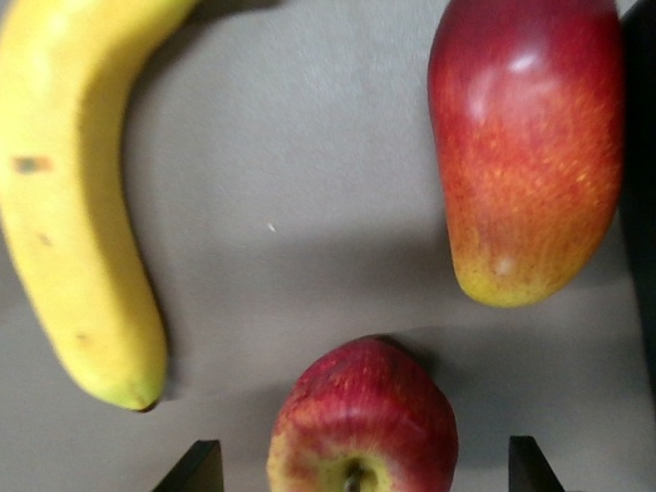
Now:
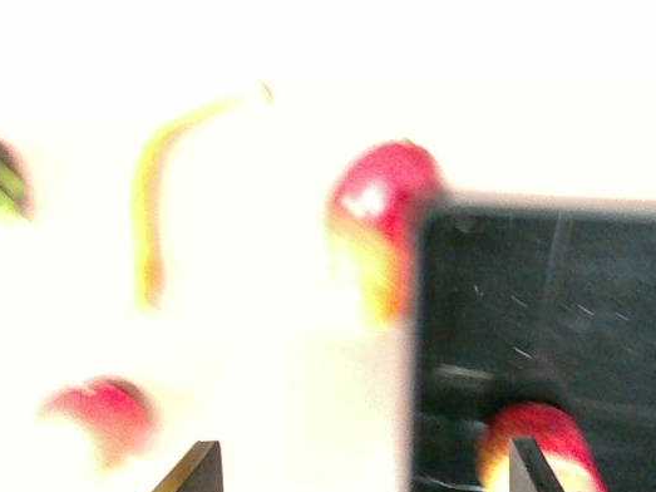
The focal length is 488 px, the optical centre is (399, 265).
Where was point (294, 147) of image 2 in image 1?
[334, 49]
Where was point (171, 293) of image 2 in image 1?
[196, 350]
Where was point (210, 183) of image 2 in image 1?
[215, 152]
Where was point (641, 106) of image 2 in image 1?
out of view
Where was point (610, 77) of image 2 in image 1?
out of view
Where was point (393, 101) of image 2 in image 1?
out of view
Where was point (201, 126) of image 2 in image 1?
[179, 63]
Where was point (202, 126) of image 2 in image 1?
[181, 62]
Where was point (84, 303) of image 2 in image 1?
[64, 411]
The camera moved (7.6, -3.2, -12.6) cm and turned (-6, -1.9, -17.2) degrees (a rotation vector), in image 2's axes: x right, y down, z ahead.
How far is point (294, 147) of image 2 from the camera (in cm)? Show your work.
Same point in image 1: (334, 49)
Lens distortion: small
Without the rotation = (334, 49) rotated by (6, 1.9, 17.2) degrees = (425, -22)
Shift in y = -22 - 147 = -169 px
Pixels from centre = -22 - 265 = -287 px
Depth = (focal length * move down - pixels from centre * move ahead) / shift = (488 * (-3.2) - (-287) * (-12.6)) / (-169) = (-1561.6 - 3616.2) / (-169) = -5177.8 / (-169) = 30.6 cm
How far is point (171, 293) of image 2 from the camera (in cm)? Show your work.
Same point in image 1: (196, 350)
Lens distortion: small
Without the rotation = (196, 350) rotated by (6, 1.9, 17.2) degrees = (208, 238)
Shift in y = 238 - 293 = -55 px
Pixels from centre = 238 - 265 = -27 px
Depth = (focal length * move down - pixels from centre * move ahead) / shift = (488 * (-3.2) - (-27) * (-12.6)) / (-55) = (-1561.6 - 340.2) / (-55) = -1901.8 / (-55) = 34.6 cm
